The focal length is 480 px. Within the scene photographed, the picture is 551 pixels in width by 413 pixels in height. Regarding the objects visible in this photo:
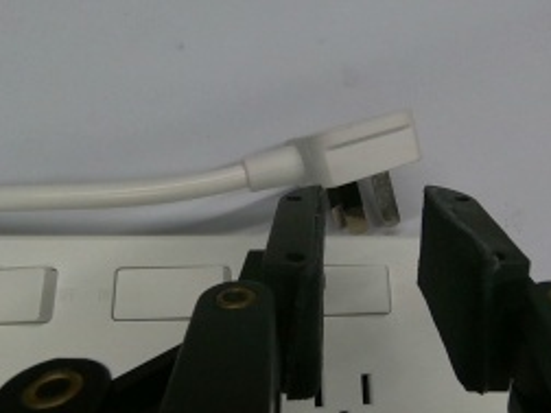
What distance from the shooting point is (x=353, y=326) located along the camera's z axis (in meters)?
0.126

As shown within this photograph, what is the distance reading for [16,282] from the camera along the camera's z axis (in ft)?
0.421

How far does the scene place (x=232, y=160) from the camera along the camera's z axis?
0.169 m

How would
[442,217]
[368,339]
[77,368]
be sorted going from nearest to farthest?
[77,368] → [442,217] → [368,339]

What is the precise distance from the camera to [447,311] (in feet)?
0.297

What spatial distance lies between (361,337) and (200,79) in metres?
0.110

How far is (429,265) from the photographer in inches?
3.98

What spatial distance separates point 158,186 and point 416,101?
10.1 cm

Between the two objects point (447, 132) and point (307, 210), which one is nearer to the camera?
point (307, 210)

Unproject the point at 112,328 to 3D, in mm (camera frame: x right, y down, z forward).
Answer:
(-41, 31, 126)

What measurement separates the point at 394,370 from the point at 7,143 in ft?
0.468

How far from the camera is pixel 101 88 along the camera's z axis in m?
0.177

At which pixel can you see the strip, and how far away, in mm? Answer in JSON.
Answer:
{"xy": [9, 289], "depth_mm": 128}

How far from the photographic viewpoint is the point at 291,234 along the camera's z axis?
9.0 centimetres

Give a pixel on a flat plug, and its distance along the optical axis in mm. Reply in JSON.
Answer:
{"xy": [359, 147], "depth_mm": 134}

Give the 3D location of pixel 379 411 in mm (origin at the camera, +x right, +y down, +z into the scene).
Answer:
(27, 54, 119)

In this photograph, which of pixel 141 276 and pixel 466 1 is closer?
pixel 141 276

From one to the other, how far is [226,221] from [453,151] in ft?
0.285

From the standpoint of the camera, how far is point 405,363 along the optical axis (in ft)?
0.404
